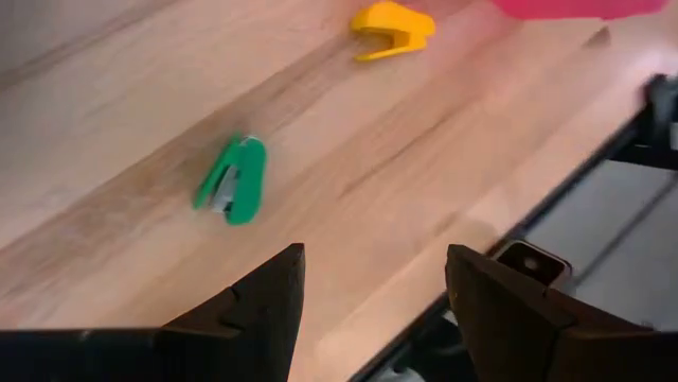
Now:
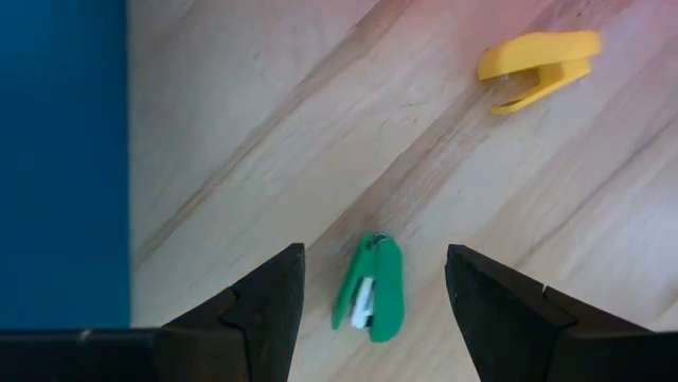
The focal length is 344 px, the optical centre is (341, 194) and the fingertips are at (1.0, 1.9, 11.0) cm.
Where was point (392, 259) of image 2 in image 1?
[257, 157]
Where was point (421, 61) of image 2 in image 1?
out of view
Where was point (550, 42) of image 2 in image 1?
[404, 14]
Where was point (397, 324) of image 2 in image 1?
[254, 209]
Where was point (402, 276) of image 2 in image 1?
[263, 172]
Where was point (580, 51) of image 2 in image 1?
[421, 29]
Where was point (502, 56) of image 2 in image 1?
[370, 14]
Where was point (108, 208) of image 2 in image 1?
out of view
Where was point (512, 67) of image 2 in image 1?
[376, 24]
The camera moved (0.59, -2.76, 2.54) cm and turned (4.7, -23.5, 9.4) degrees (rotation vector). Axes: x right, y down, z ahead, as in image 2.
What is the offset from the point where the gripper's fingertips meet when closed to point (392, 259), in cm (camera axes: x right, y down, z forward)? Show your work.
Match in image 1: (257, 157)
Lens distortion: small
Without the rotation = (257, 157) rotated by (-4.7, 23.5, -9.4) degrees = (397, 188)
Parallax in y = 188 - 259 = -71 px
Pixels from centre = 188 - 194 = -6 px
Depth = (focal length · move down - pixels from centre · move ahead) / parallax = (344 · (-2.76) - (-6) · 2.54) / (-71) = (-949.44 - (-15.24)) / (-71) = -934.2 / (-71) = 13.2 cm
Right of the camera = (x - centre x) · depth / focal length = (392 - 341) · 13.2 / 344 = 2.0 cm
Down from the camera = (y - centre y) · depth / focal length = (259 - 194) · 13.2 / 344 = 2.5 cm
Offset = (right, down, depth) - fingertips = (2.0, 2.5, 13.2) - (1.0, 1.9, 11.0) = (1.0, 0.6, 2.2) cm
Would closing now pinch that exact spot? no
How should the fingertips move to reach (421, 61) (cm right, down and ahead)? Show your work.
Match in image 1: out of view, so can't triangulate
Estimated depth ≈ 13.3 cm
Right of the camera = (x - centre x) · depth / focal length = (421 - 341) · 13.3 / 344 = 3.1 cm
Down from the camera = (y - centre y) · depth / focal length = (61 - 194) · 13.3 / 344 = -5.1 cm
Offset = (right, down, depth) - fingertips = (3.1, -5.1, 13.3) - (1.0, 1.9, 11.0) = (2.1, -7.0, 2.3) cm
Would closing now pinch that exact spot? no
